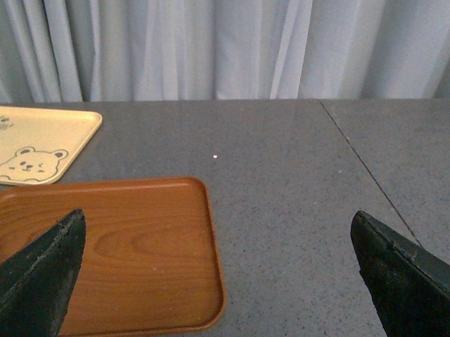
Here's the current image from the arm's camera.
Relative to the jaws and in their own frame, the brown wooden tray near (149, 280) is 5.4 cm left, 22.7 cm down and 15.1 cm forward.
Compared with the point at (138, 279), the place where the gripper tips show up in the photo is higher.
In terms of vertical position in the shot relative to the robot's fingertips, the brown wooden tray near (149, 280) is further down.
